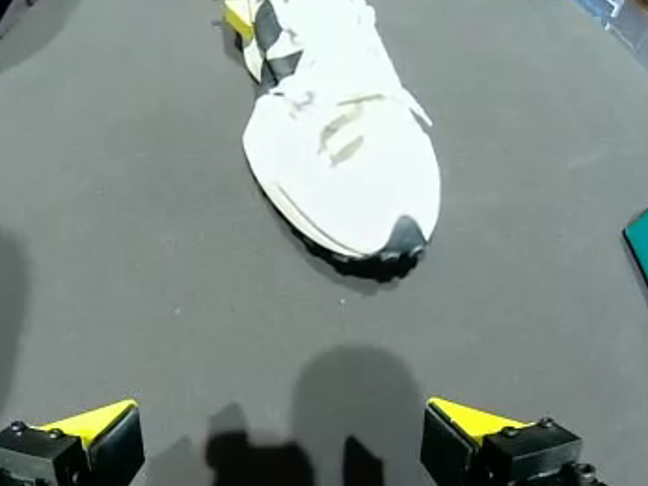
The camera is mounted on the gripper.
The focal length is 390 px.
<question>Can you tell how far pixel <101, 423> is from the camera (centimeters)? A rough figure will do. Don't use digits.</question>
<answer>Eight centimetres</answer>
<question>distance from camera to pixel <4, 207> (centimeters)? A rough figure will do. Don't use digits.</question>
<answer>Twenty-five centimetres</answer>
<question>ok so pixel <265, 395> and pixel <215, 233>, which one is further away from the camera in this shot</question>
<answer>Pixel <215, 233></answer>
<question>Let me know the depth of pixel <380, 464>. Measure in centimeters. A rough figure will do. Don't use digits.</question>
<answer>Nineteen centimetres</answer>
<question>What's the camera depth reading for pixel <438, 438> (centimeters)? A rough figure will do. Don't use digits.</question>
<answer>Ten centimetres</answer>
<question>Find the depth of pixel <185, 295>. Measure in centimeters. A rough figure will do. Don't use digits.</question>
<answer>Twenty-three centimetres</answer>
